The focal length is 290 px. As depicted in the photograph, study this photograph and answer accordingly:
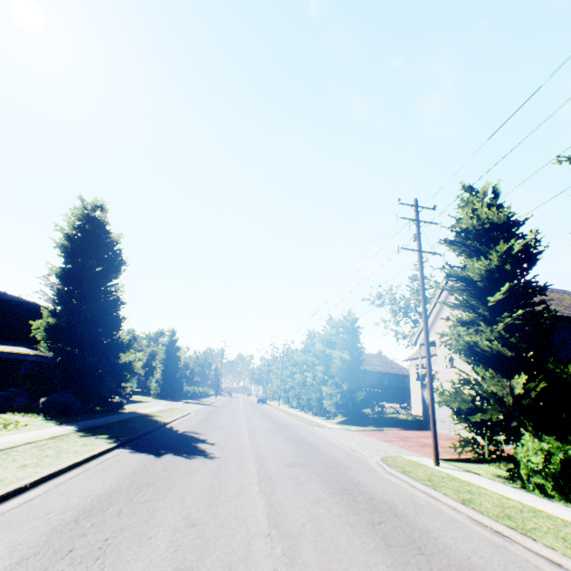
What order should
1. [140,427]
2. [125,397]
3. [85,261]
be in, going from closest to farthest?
1. [140,427]
2. [85,261]
3. [125,397]

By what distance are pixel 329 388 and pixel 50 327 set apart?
22464mm

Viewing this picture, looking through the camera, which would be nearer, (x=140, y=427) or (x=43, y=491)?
(x=43, y=491)

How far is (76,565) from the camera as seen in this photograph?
330cm

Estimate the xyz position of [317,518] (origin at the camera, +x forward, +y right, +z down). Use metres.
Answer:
(5.24, 0.58, 4.24)

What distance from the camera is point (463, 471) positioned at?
1010cm

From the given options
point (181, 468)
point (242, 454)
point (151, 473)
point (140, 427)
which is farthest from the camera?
point (140, 427)

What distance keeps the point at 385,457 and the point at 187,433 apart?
339 inches

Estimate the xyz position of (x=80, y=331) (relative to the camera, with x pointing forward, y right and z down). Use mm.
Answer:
(18555, -13129, 3005)

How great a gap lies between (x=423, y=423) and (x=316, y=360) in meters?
13.7

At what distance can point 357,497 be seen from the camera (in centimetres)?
663

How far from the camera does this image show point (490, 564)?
423 centimetres

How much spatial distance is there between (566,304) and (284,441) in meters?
19.6

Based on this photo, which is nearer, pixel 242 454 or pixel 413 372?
pixel 242 454

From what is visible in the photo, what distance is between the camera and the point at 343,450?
1263cm

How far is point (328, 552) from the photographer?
4092 mm

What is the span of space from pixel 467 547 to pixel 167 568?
15.2ft

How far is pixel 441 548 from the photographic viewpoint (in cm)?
455

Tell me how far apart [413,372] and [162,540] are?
114ft

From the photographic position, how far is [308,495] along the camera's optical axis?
6406mm

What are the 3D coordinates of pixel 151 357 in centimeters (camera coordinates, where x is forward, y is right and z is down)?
(4761, -2206, 1204)

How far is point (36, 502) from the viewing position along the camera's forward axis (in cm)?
480

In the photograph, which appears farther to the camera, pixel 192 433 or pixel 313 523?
pixel 192 433
